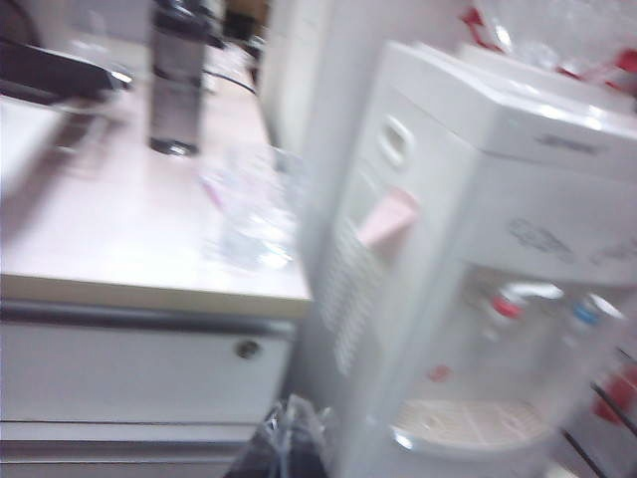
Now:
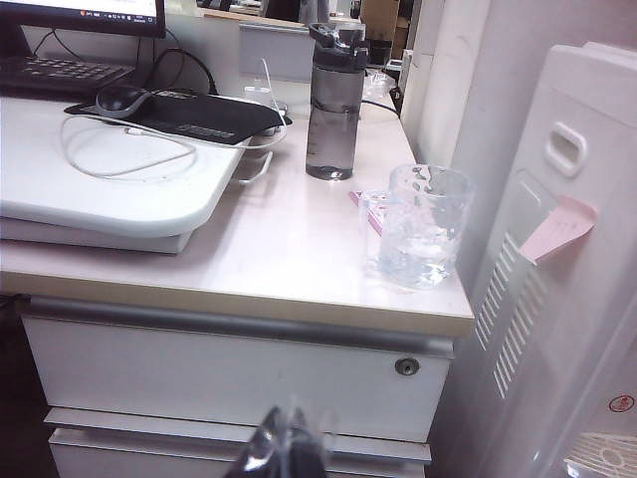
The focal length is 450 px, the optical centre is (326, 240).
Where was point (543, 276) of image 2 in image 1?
[376, 260]
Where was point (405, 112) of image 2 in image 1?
[264, 92]
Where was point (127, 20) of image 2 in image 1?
out of view
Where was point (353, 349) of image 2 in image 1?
[190, 335]
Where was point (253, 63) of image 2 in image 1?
[84, 16]
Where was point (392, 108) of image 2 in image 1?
[249, 86]
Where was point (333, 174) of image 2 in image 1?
[175, 149]
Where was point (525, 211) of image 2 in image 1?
[363, 198]
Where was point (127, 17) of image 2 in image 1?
out of view
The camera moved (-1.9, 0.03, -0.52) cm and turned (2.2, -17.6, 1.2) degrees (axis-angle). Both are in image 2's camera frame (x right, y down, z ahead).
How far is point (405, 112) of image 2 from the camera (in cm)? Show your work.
Match in image 1: (264, 92)
Lens distortion: small
Corrected for the turn = (264, 92) rotated by (-2.2, 17.6, -1.2) degrees = (400, 110)
Parallax in x = 400 − 405 = -5 px, too small to triangulate
Depth by eye ≈ 95.2 cm
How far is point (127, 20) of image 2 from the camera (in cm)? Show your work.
Match in image 1: out of view, so can't triangulate
Depth by eye ≈ 68.4 cm
